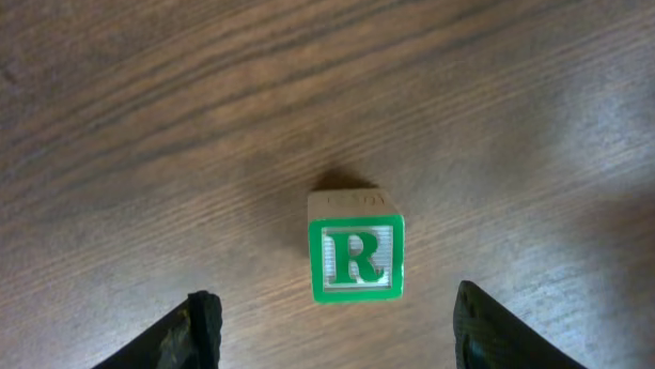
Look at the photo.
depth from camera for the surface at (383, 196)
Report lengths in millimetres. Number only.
129
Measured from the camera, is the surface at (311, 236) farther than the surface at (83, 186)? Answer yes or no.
No
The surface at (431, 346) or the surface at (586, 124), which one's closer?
surface at (586, 124)
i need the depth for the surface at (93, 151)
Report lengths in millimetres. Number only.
132
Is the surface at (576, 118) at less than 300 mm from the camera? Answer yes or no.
Yes
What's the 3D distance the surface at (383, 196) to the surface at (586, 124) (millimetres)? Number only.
86
